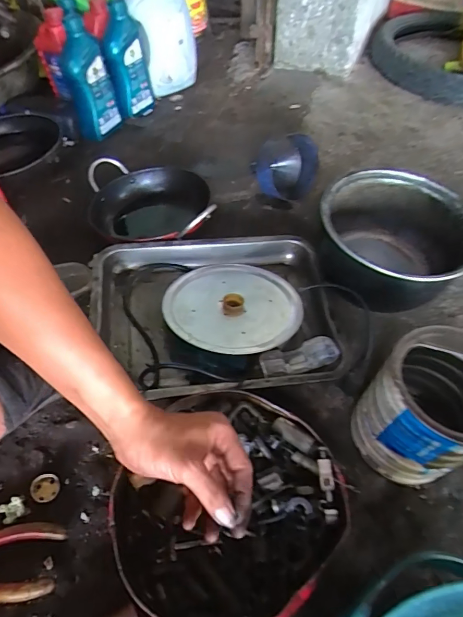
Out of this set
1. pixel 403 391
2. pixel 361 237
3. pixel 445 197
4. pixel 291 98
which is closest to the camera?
pixel 403 391

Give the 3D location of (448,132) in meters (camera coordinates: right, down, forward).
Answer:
(0.524, -0.427, 0.933)

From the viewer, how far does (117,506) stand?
1.497 feet

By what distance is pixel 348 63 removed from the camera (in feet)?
3.392

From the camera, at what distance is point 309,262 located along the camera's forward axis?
658 mm

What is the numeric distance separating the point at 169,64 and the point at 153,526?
109.9 centimetres

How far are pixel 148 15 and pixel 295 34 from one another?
0.396m

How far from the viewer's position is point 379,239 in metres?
0.709

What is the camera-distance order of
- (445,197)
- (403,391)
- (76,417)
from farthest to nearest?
(445,197)
(76,417)
(403,391)

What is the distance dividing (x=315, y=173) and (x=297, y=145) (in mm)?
62

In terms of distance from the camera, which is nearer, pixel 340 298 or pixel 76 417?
pixel 76 417

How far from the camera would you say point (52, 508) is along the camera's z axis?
18.29 inches

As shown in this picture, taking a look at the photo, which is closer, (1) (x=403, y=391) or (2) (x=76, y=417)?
(1) (x=403, y=391)

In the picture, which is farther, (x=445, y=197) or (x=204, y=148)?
(x=204, y=148)

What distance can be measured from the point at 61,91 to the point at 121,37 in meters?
0.224

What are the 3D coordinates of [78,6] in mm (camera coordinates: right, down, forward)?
(-358, -706, 903)

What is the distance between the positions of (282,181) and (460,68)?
28.89 inches

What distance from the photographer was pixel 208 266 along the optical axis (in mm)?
646

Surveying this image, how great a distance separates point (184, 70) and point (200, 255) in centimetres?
72.2

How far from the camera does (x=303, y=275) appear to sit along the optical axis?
0.669 m

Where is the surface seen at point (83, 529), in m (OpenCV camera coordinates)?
(-0.174, 0.260, 0.454)

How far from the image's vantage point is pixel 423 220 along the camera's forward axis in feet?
2.269

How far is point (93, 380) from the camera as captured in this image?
13.93 inches
